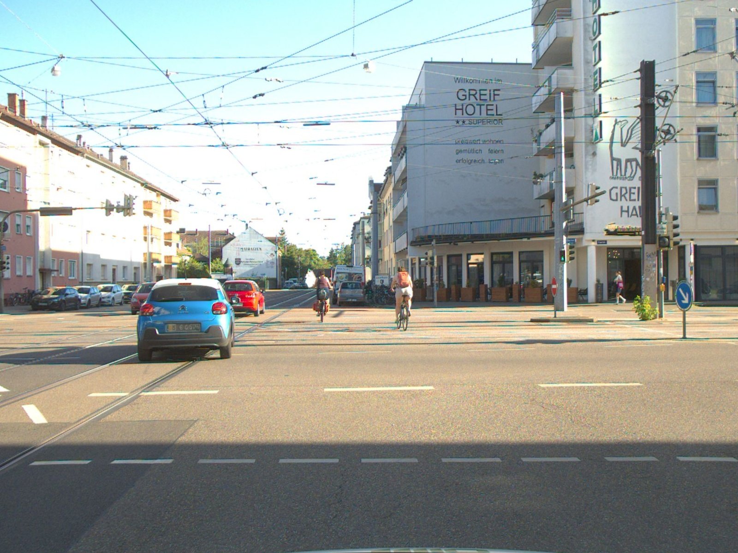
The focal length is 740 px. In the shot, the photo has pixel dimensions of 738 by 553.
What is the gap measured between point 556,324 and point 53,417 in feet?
54.6

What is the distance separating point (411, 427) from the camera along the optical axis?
24.2ft

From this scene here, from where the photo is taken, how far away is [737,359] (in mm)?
12807

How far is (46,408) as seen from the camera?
29.0ft

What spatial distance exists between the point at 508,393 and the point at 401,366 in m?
3.32

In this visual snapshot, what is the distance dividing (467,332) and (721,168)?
27.4 meters

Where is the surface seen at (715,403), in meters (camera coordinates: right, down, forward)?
(4.11, 1.44, 8.72)

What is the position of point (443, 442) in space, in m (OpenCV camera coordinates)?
(0.68, 1.45, 6.78)

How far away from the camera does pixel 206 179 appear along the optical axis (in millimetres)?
65560

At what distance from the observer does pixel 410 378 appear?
36.3 feet

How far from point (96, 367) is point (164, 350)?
1247 mm

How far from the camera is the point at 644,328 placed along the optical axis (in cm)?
2010

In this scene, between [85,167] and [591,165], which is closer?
[591,165]

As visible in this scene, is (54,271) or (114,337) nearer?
(114,337)

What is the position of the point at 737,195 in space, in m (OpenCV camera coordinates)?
(20.23, -4.24, 40.24)

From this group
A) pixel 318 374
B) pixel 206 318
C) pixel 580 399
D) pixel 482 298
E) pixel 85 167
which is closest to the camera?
pixel 580 399

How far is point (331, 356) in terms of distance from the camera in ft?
46.6

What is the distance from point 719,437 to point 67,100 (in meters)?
17.1

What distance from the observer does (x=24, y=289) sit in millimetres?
52292

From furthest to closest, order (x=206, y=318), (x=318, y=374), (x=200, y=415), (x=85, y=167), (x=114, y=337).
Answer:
(x=85, y=167), (x=114, y=337), (x=206, y=318), (x=318, y=374), (x=200, y=415)

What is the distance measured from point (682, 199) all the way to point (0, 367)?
36424 mm

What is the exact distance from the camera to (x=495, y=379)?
35.4ft

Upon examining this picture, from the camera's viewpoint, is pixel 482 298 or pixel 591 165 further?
pixel 482 298
